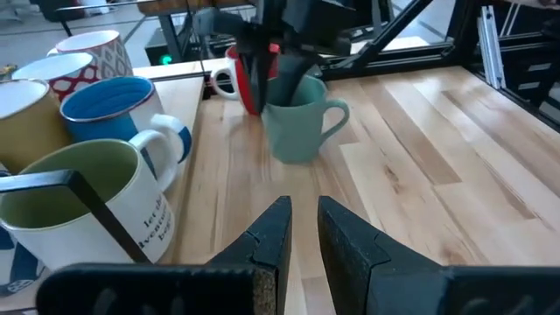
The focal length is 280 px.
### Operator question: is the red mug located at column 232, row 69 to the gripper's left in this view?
Yes.

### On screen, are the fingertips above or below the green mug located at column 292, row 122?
The fingertips appear below the green mug located at column 292, row 122 in the frame.

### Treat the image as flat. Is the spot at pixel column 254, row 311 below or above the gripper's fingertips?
In the image, the spot at pixel column 254, row 311 is below the gripper's fingertips.

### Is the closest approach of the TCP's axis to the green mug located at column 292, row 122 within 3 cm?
Yes.

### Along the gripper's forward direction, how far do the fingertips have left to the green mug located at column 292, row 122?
24.3 cm in the pointing direction.

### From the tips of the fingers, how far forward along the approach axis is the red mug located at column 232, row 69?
37.5 cm.

